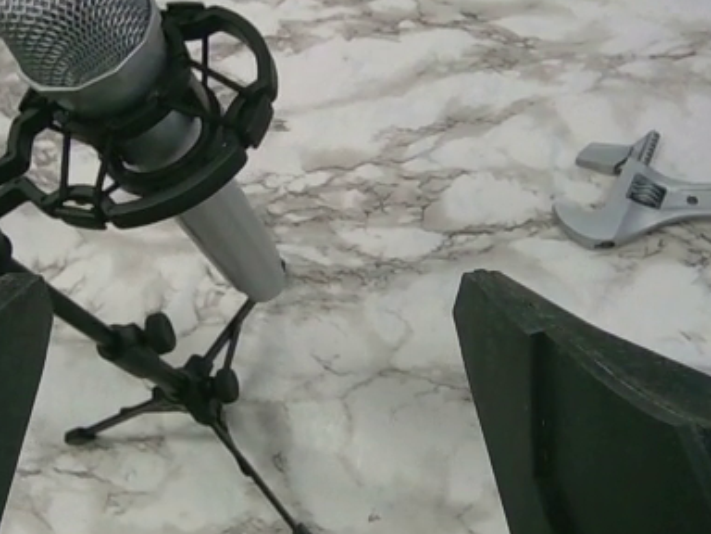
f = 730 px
(1) If the robot turned its wrist camera as little as possible so that the wrench near (643,201) just slipped out of view, would it turn left or right? Answer in JSON.
Solution: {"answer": "left"}
(2) Rotate this image 180 degrees: would the wrench near (643,201) then appear lower than the silver microphone near (76,19)? Answer in JSON.
Solution: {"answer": "no"}
(3) When the silver microphone near (76,19) is spotted after the wrench near (643,201) during a straight side-to-side glance across the photo, toward which side, right or left, is the glance moving? Answer in JSON.
Solution: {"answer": "left"}
(4) A gripper heading camera-left to come level with the silver microphone near (76,19) halts here. Which error is this, overshot or stopped short? Answer in JSON.
Solution: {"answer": "stopped short"}
